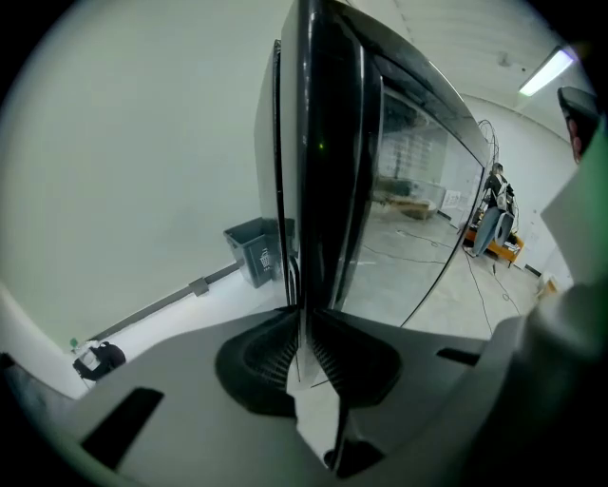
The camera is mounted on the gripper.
Along the viewing direction, how far away is the surface at 180,186 in millimetres? Tell me briefly.
=> Maybe 390 mm.
Camera distance of the surface at 198,178 in millimetres? Tell me briefly.
=> About 423 mm.
Is the surface at 237,228 out past 410 mm from the camera? Return a boolean.
=> True
How far do you reckon the surface at 208,322 is from the surface at 207,182 in millimetres? Tell me briefly.
=> roughly 594 mm
Estimate the distance from the camera to the surface at 207,182. Use millimetres. Tell me briefly.
=> That's 458 mm.
From the camera, how far is the surface at 218,152 in millimetres? Tell me briefly.
=> Somewhere near 435 mm.
I want to know how far the surface at 208,322 is from the camera. Use millimetres. Tell me briefly.
=> I'd estimate 514 mm.
Compute the depth of the surface at 250,207 in camera coordinates. Use millimetres. Tell me briefly.
=> 663 mm or so.
